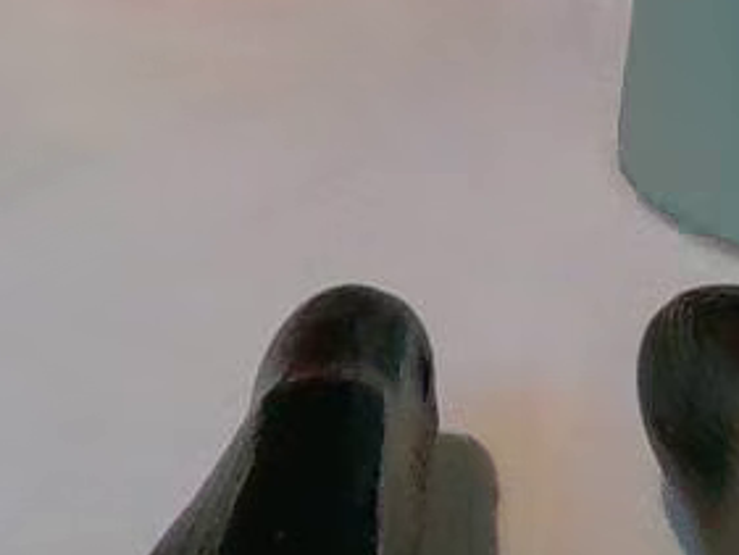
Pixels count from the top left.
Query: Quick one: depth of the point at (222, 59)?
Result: That's 24.2 centimetres.
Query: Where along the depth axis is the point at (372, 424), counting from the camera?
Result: About 8.9 centimetres from the camera.
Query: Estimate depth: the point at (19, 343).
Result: The depth is 14.4 centimetres.
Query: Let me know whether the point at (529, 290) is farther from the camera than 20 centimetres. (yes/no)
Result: no
